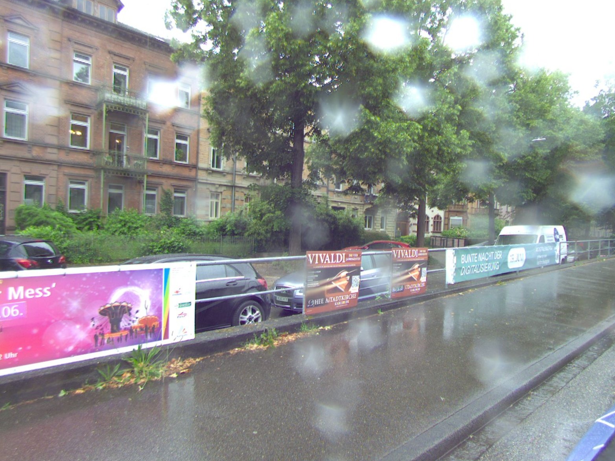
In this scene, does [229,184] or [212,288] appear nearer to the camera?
[212,288]

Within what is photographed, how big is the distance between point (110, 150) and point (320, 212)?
13.1 meters

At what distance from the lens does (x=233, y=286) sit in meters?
6.53

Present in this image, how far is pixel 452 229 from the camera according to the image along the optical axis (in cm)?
5018

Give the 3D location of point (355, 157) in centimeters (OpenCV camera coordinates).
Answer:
(161, -237, 1311)

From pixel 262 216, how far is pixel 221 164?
281 inches

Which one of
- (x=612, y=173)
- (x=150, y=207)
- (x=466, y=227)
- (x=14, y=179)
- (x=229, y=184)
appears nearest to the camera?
(x=14, y=179)

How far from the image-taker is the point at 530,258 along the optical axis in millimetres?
11330

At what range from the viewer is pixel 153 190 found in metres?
25.3

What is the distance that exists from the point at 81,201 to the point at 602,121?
3554 centimetres

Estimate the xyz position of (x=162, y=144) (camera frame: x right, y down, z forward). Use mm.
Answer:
(-9601, -5463, 25412)

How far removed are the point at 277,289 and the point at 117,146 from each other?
2057 cm

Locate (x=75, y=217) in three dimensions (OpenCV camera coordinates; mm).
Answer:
(-13146, -687, 21709)

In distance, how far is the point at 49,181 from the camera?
2104 centimetres

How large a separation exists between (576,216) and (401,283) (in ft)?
160

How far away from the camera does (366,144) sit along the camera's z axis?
12.1 meters

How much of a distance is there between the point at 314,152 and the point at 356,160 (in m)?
12.6

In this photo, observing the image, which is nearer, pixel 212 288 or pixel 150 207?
pixel 212 288

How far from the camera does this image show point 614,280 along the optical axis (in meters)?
10.4

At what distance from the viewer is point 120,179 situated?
23664 millimetres

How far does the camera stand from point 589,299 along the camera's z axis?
7.66 metres

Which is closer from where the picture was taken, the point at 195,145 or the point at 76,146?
the point at 76,146

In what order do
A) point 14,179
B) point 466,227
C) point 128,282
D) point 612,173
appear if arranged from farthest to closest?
1. point 466,227
2. point 612,173
3. point 14,179
4. point 128,282
